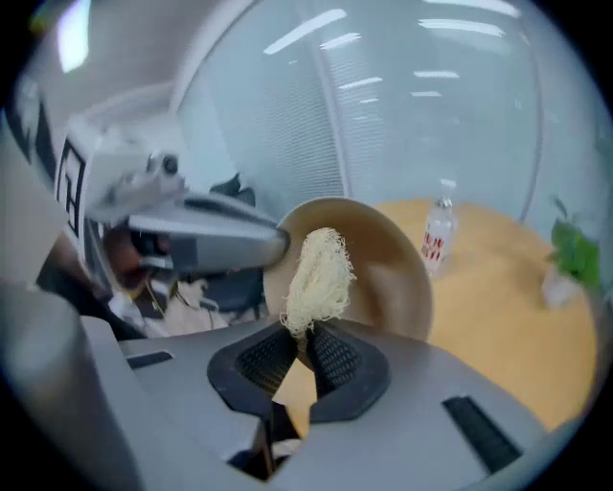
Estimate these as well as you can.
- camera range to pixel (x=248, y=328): 7.4 cm
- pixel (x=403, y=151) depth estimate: 55.9 cm
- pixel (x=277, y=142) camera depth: 92.2 cm
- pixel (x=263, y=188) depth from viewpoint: 126.8 cm
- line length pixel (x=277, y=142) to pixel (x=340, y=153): 49.9 cm
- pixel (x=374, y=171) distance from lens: 70.1 cm
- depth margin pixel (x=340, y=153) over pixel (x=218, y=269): 65.7 cm
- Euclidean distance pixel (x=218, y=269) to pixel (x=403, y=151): 84.5 cm
